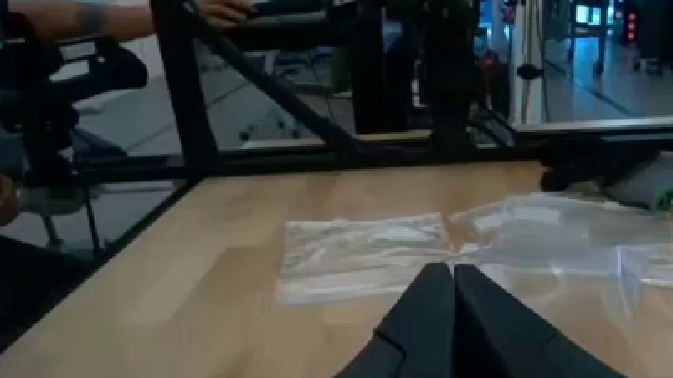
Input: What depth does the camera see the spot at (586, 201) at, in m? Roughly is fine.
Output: 0.55 m
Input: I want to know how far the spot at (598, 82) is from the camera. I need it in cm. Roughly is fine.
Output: 405 cm
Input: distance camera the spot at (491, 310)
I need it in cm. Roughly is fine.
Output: 8 cm
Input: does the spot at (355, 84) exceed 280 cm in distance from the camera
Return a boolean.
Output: false
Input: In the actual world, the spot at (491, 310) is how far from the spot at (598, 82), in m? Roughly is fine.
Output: 4.53 m
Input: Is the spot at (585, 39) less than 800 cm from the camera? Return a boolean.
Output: true
